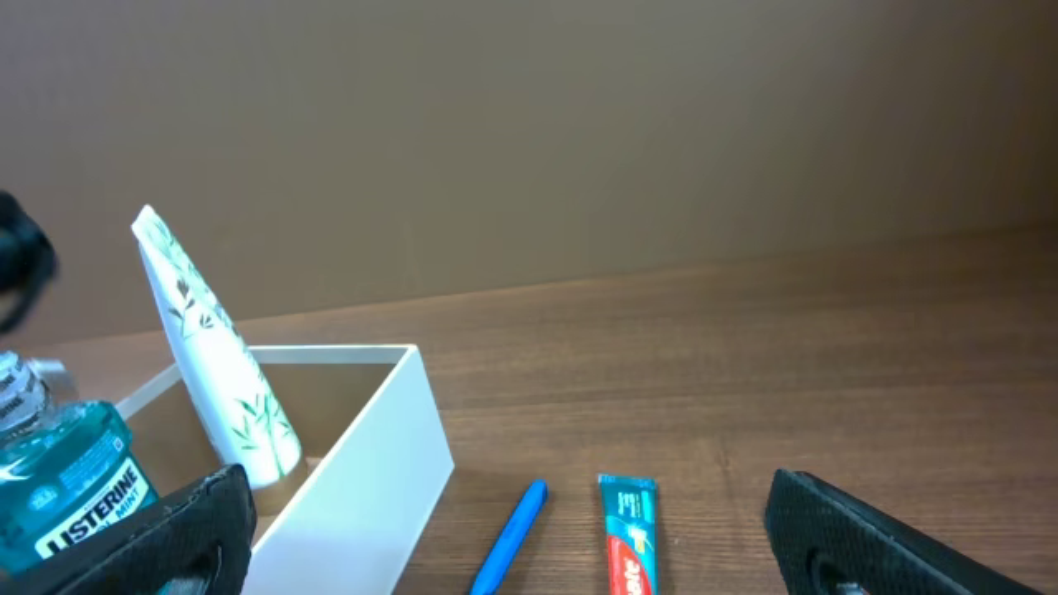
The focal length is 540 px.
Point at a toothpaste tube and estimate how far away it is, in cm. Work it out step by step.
Pixel: (630, 493)
Endpoints: (606, 535), (654, 534)
Apparent size = √((654 − 606)² + (535 − 534)²) = 48 px
Physical size ≈ 2.6 cm
Depth = focal length × physical size / apparent size = 540 × 2.6 / 48 = 29.2 cm
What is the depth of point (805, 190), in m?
0.556
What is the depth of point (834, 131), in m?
0.525
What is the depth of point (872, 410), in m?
0.356
